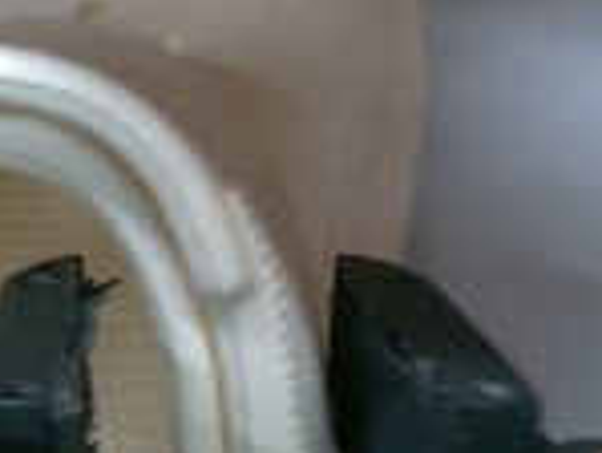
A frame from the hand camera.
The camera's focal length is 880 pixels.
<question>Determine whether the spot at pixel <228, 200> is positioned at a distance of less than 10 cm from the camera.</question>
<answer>Yes.</answer>
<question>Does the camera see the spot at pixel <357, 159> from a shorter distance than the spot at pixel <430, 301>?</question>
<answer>No.</answer>
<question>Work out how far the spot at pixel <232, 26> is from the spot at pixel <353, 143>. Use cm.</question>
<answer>2.3 cm.</answer>
